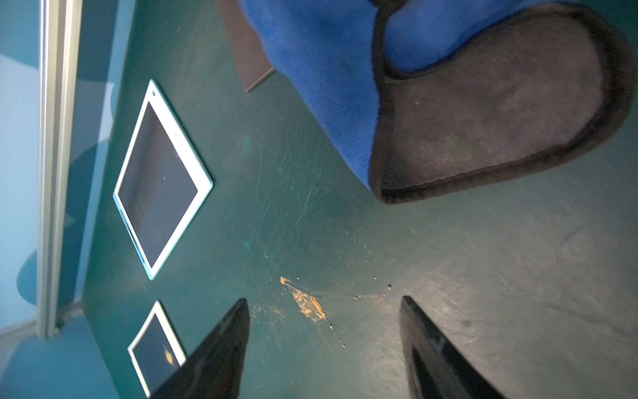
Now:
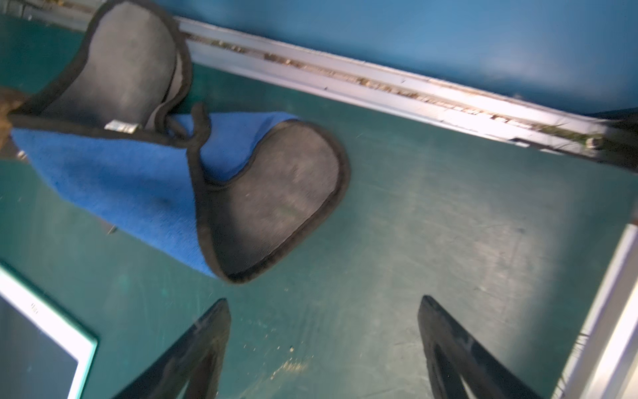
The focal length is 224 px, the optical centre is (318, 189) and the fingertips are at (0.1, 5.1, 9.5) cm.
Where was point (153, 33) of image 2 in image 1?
out of view
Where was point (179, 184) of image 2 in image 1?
[358, 53]
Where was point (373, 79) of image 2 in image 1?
out of view
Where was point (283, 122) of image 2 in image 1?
[539, 7]
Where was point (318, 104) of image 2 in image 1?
out of view
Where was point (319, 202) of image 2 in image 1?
[526, 151]
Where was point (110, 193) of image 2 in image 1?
[296, 28]
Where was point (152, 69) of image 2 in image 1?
out of view
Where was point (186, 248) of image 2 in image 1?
[357, 134]
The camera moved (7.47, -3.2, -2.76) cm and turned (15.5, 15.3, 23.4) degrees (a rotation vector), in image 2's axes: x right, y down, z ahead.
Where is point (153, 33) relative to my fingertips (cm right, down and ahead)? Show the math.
Same point in image 1: out of view, so can't triangulate
Estimated depth: about 21.0 cm
Right of the camera: about -15.6 cm
Down from the camera: about -13.7 cm
Offset = (right, down, depth) - fingertips = (-15.6, -13.7, 21.0) - (0.1, 5.1, 9.5) = (-15.7, -18.8, 11.5) cm
Between the fingers? no
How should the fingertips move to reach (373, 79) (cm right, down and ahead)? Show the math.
Same point in image 1: out of view, so can't triangulate
Estimated depth: about 18.7 cm
Right of the camera: about 4.6 cm
Down from the camera: about -8.5 cm
Offset = (right, down, depth) - fingertips = (4.6, -8.5, 18.7) - (0.1, 5.1, 9.5) = (4.5, -13.6, 9.2) cm
Between the fingers? no
